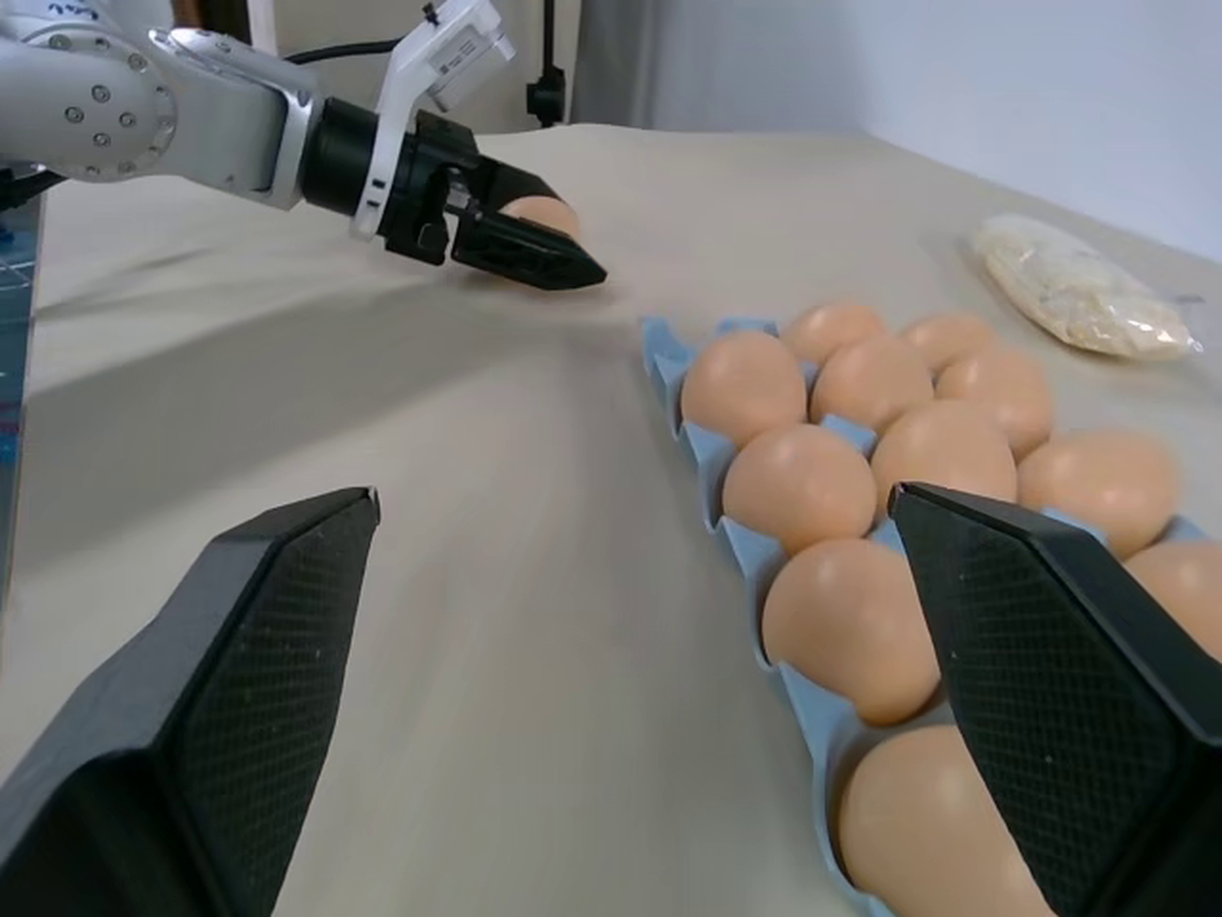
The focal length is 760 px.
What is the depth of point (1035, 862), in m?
0.071
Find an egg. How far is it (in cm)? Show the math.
Pixel: (548, 213)
Endpoints: (516, 200), (578, 225)
Size in the image = sqrt((578 - 516)^2 + (225 - 200)^2) = 67 px
True size: about 3.4 cm
Depth = focal length * true size / size in the image = 760 * 3.4 / 67 = 38.6 cm
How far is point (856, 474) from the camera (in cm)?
20.8
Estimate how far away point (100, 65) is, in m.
0.266
